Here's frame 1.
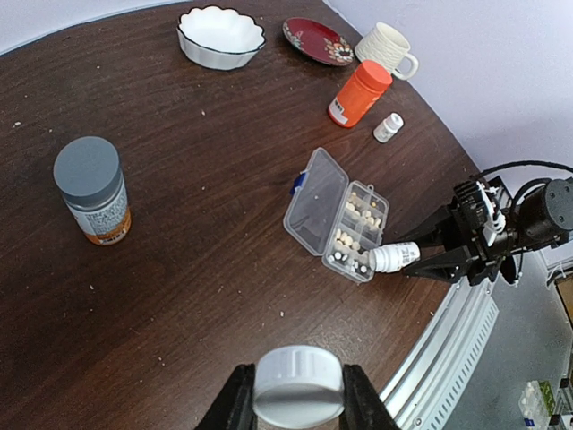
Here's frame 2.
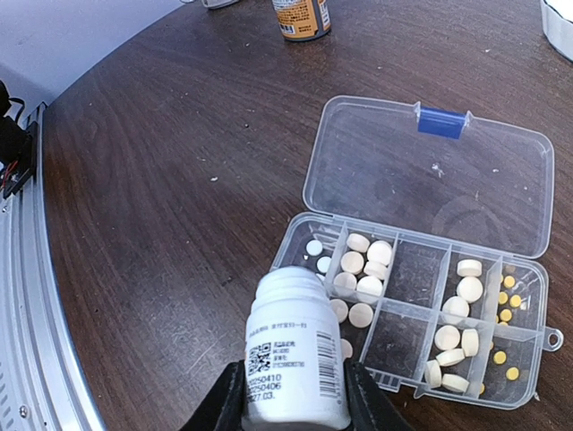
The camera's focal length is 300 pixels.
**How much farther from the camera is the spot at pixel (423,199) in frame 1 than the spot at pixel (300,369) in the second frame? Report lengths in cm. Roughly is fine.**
40 centimetres

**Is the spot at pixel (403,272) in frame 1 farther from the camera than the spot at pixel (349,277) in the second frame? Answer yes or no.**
yes

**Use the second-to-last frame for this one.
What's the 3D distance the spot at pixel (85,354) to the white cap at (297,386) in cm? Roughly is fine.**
25 centimetres

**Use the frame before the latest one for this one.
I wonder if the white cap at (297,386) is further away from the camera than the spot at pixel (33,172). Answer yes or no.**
no

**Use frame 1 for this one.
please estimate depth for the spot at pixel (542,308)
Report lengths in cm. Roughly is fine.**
54 centimetres

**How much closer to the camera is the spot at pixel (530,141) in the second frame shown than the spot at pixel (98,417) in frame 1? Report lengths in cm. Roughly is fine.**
7 centimetres

